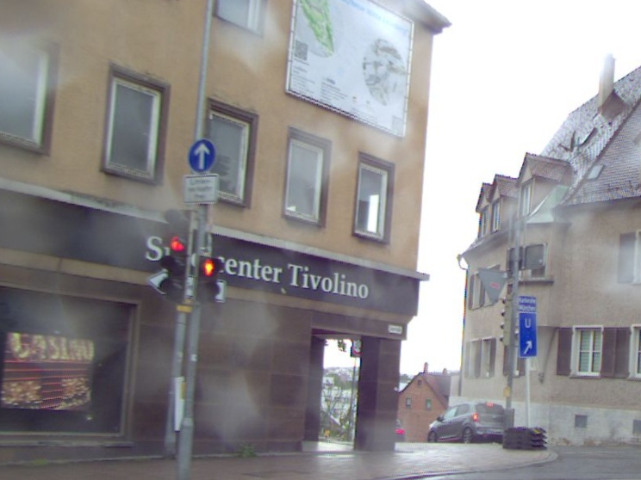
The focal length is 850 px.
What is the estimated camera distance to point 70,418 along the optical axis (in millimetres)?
13045

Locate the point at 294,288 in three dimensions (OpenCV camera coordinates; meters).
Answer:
(-0.46, 0.88, 15.90)

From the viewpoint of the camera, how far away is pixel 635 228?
28600mm

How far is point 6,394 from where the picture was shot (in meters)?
12.6

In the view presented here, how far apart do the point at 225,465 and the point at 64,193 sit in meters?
4.51

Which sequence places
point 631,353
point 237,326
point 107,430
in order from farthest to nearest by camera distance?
point 631,353 > point 237,326 > point 107,430

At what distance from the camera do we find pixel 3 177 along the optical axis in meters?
12.5

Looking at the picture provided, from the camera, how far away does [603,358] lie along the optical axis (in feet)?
93.8

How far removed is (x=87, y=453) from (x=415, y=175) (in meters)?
8.83

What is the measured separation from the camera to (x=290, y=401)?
51.8ft

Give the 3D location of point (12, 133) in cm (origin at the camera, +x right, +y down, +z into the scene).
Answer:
(-428, -139, 1288)

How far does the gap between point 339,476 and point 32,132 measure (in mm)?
6635

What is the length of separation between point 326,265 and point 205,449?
4051 mm

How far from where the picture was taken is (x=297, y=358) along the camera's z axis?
16.0m

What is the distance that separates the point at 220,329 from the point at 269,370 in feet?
4.93

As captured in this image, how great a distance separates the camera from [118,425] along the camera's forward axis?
13639 millimetres

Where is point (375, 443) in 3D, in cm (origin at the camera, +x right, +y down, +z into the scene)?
(115, 407, 1733)

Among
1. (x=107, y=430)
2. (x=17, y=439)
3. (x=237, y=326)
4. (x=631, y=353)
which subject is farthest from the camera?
(x=631, y=353)

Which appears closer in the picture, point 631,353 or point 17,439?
point 17,439

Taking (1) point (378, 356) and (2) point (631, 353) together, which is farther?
(2) point (631, 353)

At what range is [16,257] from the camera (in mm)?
12718

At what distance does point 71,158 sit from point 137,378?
336cm
